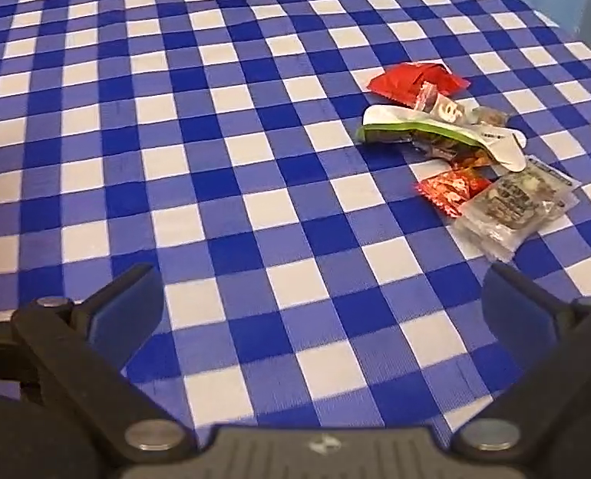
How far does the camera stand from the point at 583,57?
46.6cm

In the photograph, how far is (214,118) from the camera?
38.6 cm

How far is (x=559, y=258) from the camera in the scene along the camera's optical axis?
32.1 centimetres

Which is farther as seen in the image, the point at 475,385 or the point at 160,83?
the point at 160,83

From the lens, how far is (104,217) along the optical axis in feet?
1.071

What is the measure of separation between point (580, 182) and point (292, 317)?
202 mm

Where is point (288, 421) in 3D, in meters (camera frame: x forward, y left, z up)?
(0.258, 0.004, -0.086)

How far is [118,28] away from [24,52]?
0.084 metres

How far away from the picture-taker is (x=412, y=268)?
0.316 metres

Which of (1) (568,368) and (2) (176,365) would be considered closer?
(1) (568,368)

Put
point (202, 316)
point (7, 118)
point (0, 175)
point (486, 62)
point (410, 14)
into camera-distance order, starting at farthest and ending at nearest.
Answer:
point (410, 14) → point (486, 62) → point (7, 118) → point (0, 175) → point (202, 316)

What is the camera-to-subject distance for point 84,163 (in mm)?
353

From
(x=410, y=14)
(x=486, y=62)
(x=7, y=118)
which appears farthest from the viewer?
(x=410, y=14)

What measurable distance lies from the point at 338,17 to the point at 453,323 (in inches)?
11.94

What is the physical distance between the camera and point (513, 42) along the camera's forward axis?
470mm

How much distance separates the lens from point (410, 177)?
0.361m

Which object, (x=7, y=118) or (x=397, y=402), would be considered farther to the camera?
(x=7, y=118)

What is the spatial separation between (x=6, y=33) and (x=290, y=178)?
30.4cm

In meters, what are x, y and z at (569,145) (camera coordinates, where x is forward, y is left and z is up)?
(0.385, -0.202, 0.063)

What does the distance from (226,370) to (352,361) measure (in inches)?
2.40

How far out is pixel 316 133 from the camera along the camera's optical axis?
1.257ft

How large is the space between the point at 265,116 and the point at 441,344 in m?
0.200

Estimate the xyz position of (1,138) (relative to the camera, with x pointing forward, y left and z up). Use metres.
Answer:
(0.362, 0.207, 0.063)
